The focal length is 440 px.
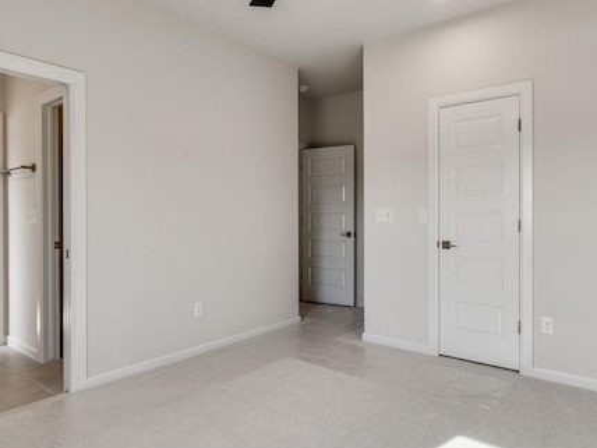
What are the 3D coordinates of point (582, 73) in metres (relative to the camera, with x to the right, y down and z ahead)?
(1.93, -1.02, 2.85)

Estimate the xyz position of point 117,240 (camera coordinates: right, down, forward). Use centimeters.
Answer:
(-128, 12, 328)

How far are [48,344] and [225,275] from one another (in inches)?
59.9

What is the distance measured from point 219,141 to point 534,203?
8.64 ft

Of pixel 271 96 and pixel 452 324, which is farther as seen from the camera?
pixel 271 96

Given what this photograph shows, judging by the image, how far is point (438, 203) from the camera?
3607 mm

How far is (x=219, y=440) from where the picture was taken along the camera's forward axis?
2.36m

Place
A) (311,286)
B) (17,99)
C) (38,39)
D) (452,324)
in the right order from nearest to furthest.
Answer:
1. (38,39)
2. (452,324)
3. (17,99)
4. (311,286)

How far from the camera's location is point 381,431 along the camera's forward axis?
2.38 metres

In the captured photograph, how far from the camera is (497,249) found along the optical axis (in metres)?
3.29

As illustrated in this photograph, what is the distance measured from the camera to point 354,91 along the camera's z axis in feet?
18.6

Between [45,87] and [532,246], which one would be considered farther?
[45,87]

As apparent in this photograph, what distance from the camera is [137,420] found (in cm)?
262

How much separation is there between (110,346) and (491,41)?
142 inches

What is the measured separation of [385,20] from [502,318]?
255 cm

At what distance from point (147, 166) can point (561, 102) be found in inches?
120

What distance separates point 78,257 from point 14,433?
107 cm

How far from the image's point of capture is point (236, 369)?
11.2ft

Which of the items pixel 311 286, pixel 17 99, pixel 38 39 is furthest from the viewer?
pixel 311 286

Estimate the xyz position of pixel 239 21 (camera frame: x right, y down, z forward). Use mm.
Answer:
(-473, -1654, 3659)

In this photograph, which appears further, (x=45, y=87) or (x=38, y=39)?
(x=45, y=87)

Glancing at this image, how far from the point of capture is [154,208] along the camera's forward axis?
138 inches

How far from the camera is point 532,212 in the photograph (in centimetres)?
309
